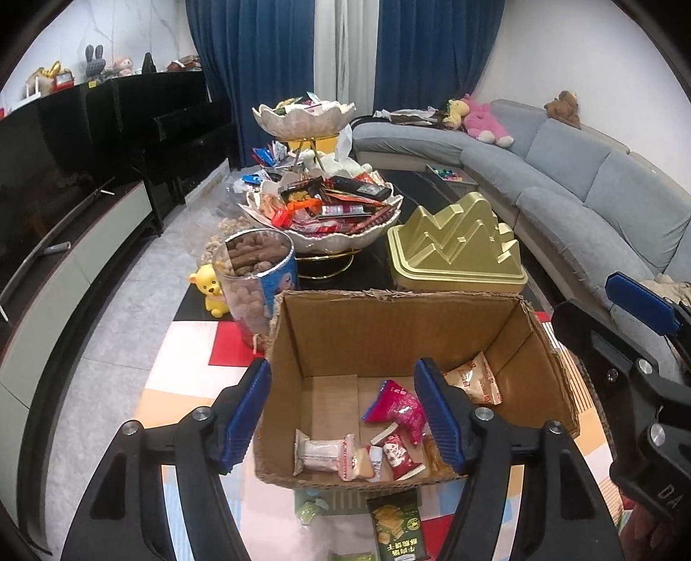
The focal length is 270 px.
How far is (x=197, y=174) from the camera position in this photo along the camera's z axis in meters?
1.596

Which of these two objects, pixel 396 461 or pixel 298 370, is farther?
pixel 298 370

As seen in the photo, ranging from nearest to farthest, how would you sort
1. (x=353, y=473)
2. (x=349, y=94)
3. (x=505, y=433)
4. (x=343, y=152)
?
1. (x=505, y=433)
2. (x=353, y=473)
3. (x=343, y=152)
4. (x=349, y=94)

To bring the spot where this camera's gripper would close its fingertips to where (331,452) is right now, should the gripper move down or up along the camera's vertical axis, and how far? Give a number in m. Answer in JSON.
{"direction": "down", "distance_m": 0.119}

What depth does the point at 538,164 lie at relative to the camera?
4.414ft

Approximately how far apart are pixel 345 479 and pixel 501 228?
1.203ft

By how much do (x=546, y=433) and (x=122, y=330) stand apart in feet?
4.266

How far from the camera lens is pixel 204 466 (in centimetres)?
5.3

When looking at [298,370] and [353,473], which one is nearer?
[353,473]

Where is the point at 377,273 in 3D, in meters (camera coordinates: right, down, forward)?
(0.064, -0.036, 0.480)

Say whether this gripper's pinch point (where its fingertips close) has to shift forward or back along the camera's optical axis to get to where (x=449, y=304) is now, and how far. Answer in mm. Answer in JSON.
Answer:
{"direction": "forward", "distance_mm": 93}

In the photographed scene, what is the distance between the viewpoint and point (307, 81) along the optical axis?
5.802 ft

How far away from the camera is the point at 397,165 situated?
5.448 ft

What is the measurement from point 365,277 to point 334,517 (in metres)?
0.377

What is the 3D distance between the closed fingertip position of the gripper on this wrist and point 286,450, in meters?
0.128

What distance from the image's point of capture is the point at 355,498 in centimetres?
21.7

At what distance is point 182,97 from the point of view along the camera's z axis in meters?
1.450

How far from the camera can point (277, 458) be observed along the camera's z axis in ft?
0.531

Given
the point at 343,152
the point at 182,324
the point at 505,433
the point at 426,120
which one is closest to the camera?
the point at 505,433

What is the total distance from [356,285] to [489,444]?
40.1cm

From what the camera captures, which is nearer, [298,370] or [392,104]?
[298,370]

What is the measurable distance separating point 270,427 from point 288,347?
8.9cm

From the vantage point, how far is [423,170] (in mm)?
1665

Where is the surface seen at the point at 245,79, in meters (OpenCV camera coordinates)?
(-0.863, -1.898, 1.661)

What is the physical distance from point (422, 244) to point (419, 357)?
137 mm

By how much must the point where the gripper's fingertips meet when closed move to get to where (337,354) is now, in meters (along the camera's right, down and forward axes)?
(-0.005, 0.030, 0.146)

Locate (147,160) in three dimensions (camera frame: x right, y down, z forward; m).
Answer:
(-1.161, -0.791, 1.110)
